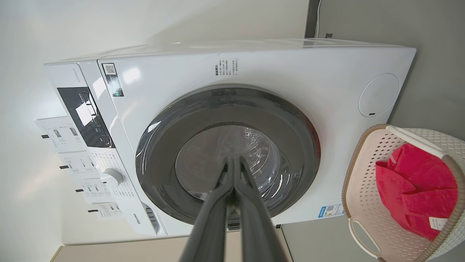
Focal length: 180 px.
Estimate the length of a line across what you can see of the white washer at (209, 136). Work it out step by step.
Actual size ≈ 79.5 cm
Edges: (88, 146), (384, 123)
Apparent size = sqrt((384 - 88)^2 + (146 - 123)^2) = 297 px
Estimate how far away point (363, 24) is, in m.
0.550
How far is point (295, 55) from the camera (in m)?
0.371
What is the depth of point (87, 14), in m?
0.666
